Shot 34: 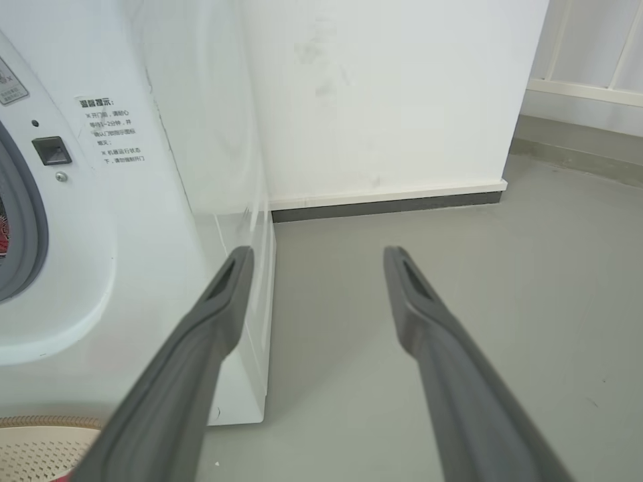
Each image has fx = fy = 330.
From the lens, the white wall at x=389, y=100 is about 0.811 metres away.
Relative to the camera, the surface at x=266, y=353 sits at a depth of 0.604 metres.
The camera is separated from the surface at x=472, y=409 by 0.066 metres.
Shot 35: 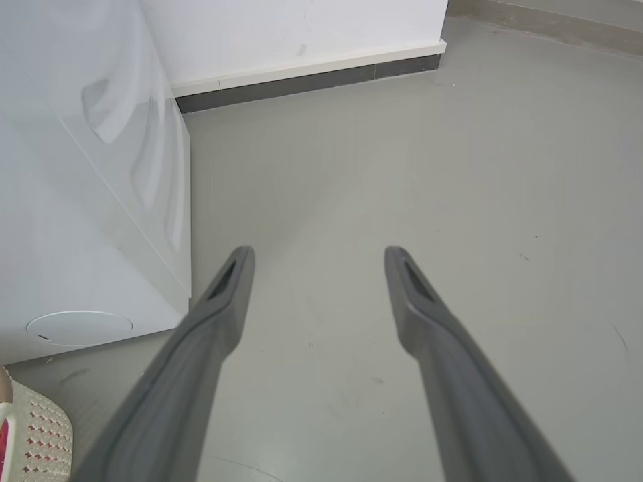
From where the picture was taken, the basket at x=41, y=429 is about 0.337 metres away.
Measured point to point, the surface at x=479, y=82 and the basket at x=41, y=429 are 1.079 metres apart.
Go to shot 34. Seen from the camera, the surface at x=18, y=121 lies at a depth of 0.237 metres.
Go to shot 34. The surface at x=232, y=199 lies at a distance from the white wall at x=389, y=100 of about 0.552 metres.
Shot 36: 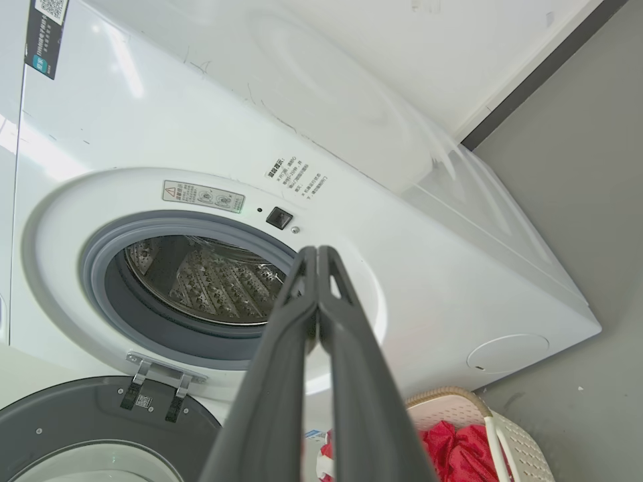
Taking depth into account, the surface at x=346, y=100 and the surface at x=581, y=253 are 0.462 metres apart.
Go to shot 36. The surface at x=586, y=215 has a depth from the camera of 0.568 metres.
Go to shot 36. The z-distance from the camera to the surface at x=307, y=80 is 0.389 metres.
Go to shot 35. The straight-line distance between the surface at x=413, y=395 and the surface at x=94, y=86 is 0.516 metres.
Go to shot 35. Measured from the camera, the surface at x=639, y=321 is 0.482 metres away.
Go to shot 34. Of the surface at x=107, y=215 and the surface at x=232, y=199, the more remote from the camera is the surface at x=232, y=199.
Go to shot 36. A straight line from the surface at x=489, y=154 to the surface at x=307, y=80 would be 0.645 metres long.
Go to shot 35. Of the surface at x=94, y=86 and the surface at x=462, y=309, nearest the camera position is the surface at x=94, y=86.
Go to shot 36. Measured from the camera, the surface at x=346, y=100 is 0.436 metres away.
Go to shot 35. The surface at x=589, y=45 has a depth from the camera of 0.961 metres.
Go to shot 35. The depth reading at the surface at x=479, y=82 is 0.859 metres.
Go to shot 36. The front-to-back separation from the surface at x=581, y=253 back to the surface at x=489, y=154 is 0.303 metres.
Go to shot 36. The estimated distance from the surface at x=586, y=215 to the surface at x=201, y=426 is 0.758 metres.
